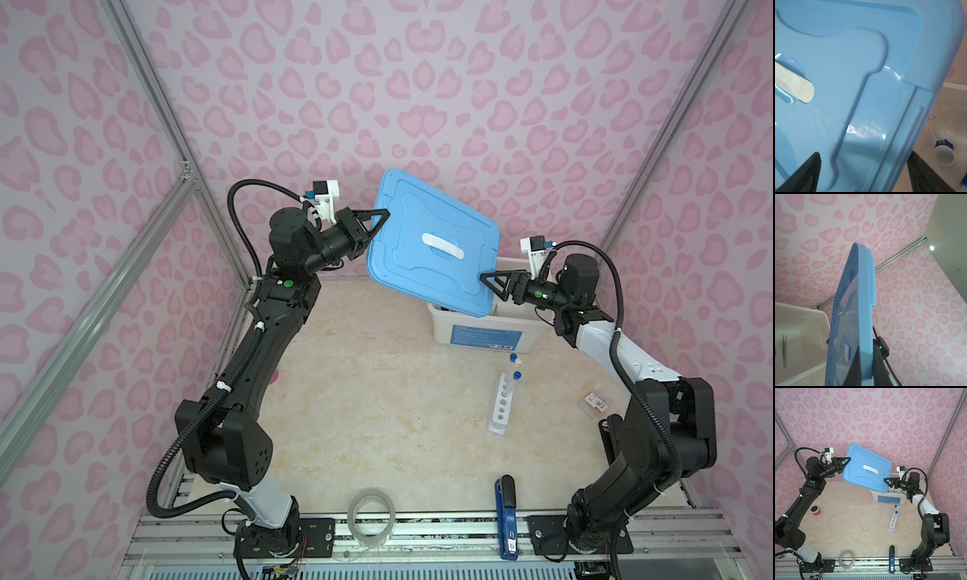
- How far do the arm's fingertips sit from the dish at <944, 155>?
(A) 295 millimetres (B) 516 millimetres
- A
